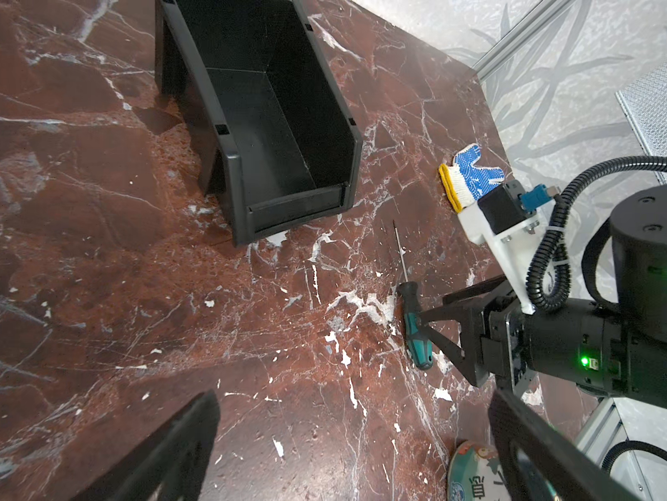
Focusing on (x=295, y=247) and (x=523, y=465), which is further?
(x=295, y=247)

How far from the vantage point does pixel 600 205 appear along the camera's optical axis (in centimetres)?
51.8

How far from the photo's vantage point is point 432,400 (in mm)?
299

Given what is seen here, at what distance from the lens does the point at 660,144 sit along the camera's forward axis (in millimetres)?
373

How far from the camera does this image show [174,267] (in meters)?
0.22

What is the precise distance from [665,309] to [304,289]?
0.763ft

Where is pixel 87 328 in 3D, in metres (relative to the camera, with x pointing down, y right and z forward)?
(0.044, -0.150, 0.184)

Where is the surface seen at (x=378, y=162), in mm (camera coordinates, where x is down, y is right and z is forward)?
(-109, 61, 367)

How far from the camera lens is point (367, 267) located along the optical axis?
1.007ft

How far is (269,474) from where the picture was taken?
0.679 feet

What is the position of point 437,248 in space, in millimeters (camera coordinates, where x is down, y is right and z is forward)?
(-3, 145, 379)

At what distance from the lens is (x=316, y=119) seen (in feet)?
0.89

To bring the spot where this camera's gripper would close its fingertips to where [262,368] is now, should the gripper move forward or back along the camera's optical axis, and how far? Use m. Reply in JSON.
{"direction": "forward", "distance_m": 0.131}

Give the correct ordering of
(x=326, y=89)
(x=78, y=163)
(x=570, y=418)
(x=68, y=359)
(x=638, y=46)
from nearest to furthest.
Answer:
(x=68, y=359), (x=78, y=163), (x=326, y=89), (x=570, y=418), (x=638, y=46)

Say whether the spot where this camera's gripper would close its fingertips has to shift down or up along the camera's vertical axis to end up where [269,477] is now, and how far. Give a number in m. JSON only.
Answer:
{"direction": "down", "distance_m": 0.102}

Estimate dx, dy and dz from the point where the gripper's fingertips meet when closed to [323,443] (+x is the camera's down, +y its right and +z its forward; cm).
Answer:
(9.6, -1.3, 13.7)

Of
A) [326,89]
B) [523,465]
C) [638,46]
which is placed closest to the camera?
[523,465]

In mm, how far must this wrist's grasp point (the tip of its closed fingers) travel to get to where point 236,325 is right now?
154

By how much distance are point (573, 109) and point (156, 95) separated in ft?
2.37

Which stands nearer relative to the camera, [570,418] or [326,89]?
[326,89]

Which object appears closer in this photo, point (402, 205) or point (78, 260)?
point (78, 260)

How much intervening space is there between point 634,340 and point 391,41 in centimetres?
50.6

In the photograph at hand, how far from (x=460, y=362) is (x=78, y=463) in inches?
10.27

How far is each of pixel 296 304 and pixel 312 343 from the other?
0.04 meters

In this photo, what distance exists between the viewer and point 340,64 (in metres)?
0.39

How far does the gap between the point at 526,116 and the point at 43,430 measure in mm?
840

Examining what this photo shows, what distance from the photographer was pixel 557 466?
6.1cm
